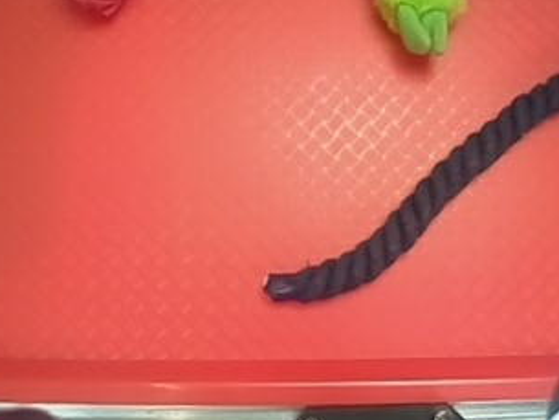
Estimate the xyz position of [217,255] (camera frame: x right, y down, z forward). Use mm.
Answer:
(-30, 22, 294)

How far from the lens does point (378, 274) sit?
28.5cm

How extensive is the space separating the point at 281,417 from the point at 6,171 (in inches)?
7.07

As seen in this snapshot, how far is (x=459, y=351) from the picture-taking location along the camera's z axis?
283mm

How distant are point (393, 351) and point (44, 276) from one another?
6.74 inches

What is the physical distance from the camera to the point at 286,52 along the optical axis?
30.1cm

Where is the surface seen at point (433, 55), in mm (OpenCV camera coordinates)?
(76, -77, 296)

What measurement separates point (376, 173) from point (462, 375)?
10.3cm

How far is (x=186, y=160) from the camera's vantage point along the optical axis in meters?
0.299

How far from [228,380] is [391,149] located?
0.133m

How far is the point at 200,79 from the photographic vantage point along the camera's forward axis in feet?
0.993

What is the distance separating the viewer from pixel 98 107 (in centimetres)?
30.4

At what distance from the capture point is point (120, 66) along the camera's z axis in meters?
0.306

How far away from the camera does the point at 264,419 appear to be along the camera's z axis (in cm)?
28.6

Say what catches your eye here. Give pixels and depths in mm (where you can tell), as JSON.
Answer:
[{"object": "tray", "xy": [136, 362], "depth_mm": 291}, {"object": "blue rope", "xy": [475, 165]}]
